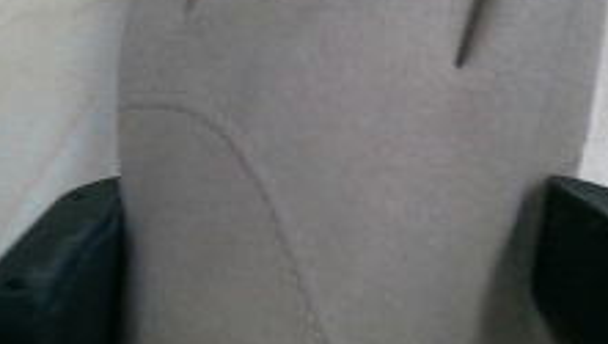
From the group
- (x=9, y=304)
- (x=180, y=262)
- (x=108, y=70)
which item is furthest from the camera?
(x=108, y=70)

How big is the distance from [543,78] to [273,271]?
0.183ft

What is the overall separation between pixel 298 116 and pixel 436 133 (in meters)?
0.022

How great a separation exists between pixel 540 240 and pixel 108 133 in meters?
0.080

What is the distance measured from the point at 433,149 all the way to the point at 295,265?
29 mm

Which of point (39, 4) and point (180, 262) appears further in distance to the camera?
point (39, 4)

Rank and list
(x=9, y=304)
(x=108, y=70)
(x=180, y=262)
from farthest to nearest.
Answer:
1. (x=108, y=70)
2. (x=180, y=262)
3. (x=9, y=304)

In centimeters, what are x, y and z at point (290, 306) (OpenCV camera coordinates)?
(-0.2, 1.9, 8.2)

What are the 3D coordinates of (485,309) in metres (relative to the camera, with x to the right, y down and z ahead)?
(0.027, 0.021, 0.090)

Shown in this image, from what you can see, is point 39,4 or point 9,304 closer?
point 9,304

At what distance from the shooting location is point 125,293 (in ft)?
0.274

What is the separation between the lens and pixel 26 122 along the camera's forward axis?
115 mm

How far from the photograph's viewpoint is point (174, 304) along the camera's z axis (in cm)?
8.1

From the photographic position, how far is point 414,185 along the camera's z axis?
0.301ft

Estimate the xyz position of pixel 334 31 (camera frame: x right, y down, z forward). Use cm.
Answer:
(0.5, -2.3, 10.0)

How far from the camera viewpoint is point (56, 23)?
0.404 feet

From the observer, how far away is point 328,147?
0.300 ft

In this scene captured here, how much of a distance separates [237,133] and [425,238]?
0.032 metres

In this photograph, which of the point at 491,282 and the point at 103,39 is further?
the point at 103,39

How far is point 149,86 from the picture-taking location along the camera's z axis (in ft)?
0.320

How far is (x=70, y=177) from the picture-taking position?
0.112 m

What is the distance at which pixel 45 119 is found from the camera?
115 millimetres

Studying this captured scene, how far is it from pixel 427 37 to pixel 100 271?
6.4 centimetres
